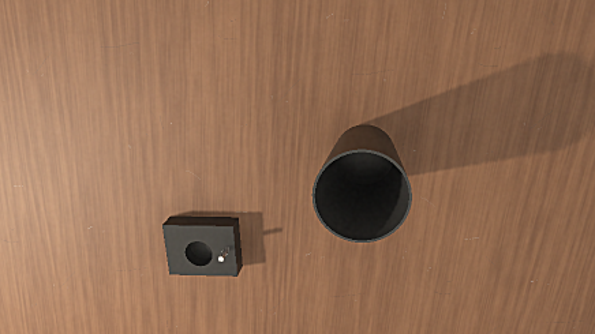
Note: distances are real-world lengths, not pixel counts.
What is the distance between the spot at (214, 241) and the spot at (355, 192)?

139 mm.

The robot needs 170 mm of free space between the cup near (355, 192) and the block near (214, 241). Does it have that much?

No.

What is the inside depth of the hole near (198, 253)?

15 mm.

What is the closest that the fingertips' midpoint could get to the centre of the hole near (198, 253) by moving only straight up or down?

199 mm.

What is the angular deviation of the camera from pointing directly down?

19°.

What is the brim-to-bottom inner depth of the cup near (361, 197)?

102 mm.

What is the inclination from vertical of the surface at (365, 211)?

4°.

